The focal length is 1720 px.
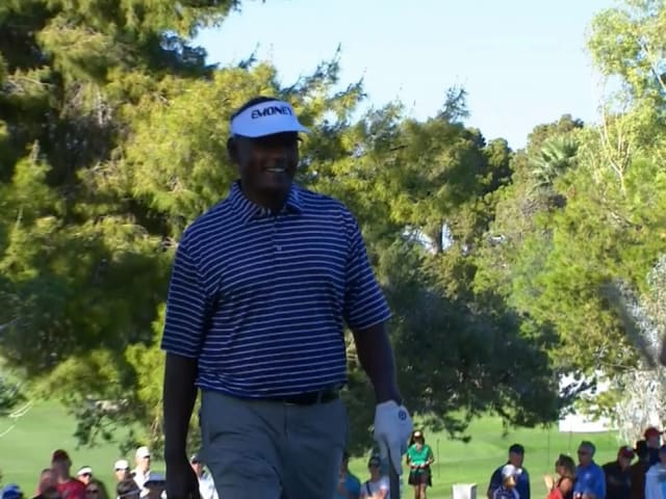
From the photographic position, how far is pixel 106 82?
24.1 meters

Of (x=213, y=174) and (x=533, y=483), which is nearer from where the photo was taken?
(x=213, y=174)

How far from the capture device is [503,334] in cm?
2931

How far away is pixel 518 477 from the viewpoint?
831 inches

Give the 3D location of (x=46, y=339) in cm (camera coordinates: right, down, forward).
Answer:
(-381, 120, 2292)

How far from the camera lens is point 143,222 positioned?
81.3ft

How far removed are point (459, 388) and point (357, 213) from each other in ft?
18.5

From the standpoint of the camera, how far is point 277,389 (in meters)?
5.33

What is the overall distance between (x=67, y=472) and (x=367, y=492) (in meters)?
4.89

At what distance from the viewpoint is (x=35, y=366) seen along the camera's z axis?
2298cm

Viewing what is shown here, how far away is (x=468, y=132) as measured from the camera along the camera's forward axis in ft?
90.8

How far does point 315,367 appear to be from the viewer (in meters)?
5.37

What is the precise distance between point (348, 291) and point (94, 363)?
1895cm

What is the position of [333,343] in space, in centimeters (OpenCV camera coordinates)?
(0, 30, 544)

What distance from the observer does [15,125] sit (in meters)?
24.1

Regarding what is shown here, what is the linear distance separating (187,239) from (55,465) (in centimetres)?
1055

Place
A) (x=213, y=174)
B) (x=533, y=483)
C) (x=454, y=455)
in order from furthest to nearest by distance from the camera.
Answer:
(x=454, y=455) > (x=533, y=483) > (x=213, y=174)

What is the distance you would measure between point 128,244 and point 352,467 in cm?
1498

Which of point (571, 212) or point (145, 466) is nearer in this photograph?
point (145, 466)

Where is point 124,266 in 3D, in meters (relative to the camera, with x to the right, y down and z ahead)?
(-2.85, 0.23, 23.55)

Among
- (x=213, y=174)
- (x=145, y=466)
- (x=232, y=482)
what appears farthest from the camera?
(x=213, y=174)

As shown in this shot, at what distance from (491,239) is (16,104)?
51.9m

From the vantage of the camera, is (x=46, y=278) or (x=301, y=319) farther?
(x=46, y=278)
